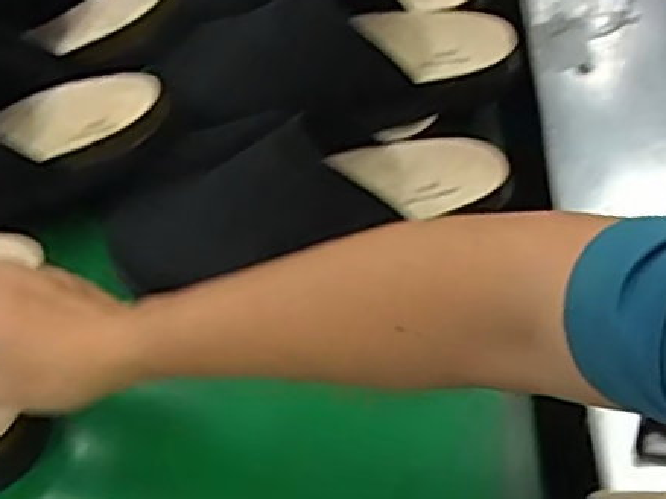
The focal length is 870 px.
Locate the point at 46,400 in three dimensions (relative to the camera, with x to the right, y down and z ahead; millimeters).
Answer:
(-147, 79, 474)

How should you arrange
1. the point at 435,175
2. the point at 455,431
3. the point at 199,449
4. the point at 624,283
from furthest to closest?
the point at 435,175 → the point at 199,449 → the point at 455,431 → the point at 624,283

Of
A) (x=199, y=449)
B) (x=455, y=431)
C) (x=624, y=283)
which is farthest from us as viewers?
(x=199, y=449)

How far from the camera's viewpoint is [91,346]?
0.460 metres

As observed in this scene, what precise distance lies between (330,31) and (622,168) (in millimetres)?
229

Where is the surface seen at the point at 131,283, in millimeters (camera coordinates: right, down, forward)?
(-132, 23, 605)

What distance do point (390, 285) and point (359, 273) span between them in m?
0.016

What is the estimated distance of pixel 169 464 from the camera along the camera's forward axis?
0.542 meters

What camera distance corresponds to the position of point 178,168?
0.611m

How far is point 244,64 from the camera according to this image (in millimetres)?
615

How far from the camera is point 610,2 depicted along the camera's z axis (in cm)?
72.2

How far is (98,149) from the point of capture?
2.007 ft

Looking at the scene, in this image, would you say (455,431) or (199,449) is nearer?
(455,431)

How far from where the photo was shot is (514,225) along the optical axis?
357mm

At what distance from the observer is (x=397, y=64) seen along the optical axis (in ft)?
2.063

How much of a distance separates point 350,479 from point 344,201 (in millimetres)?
171

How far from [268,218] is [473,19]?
0.237 m

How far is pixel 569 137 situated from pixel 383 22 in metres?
0.166

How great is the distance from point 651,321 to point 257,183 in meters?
0.323

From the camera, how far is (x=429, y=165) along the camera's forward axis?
24.07 inches

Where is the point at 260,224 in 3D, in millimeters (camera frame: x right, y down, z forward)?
(-45, -16, 570)
